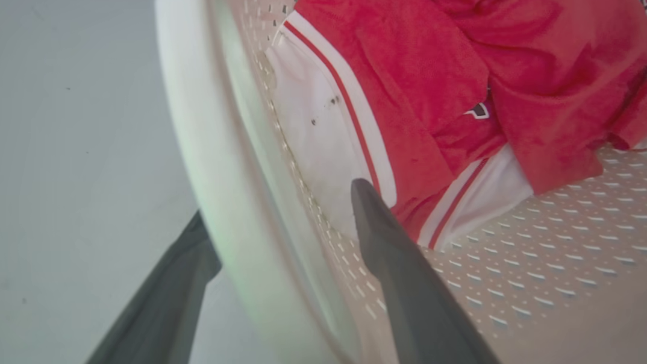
Operator: How far back from the lens is the spot at pixel column 551, row 294? Round it.
Robot: ~0.15 metres
Operator: Report the depth difference of the spot at pixel column 496, row 220 with respect to the spot at pixel column 537, row 361. Round it.
Robot: ~0.10 metres
Operator: Can you estimate how far the spot at pixel column 150, row 136 is from the spot at pixel column 61, row 232? Round it.
Robot: ~0.11 metres
Operator: How much further from the lens than the spot at pixel column 526, row 319 is the spot at pixel column 150, row 136? Round it.
Robot: ~0.08 metres
Operator: please estimate depth for the spot at pixel column 61, row 28
Round it.
Robot: ~0.20 metres
Operator: Say the depth of the spot at pixel column 61, row 232. Round it.
Robot: ~0.22 metres
